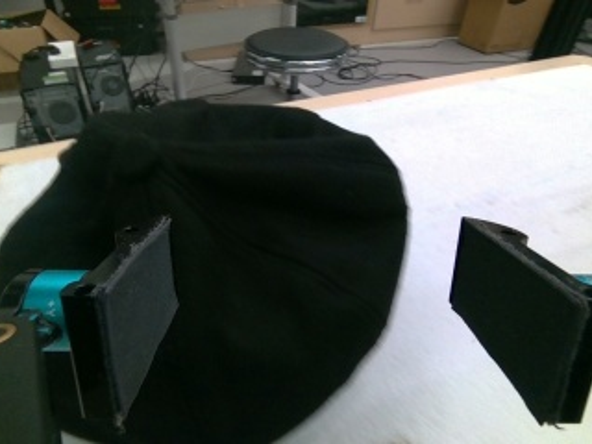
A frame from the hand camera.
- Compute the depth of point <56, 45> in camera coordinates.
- 1.355 m
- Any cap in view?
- yes
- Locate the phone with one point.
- not in this picture
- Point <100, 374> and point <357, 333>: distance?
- 0.124 m
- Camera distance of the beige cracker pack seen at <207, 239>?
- not in the image
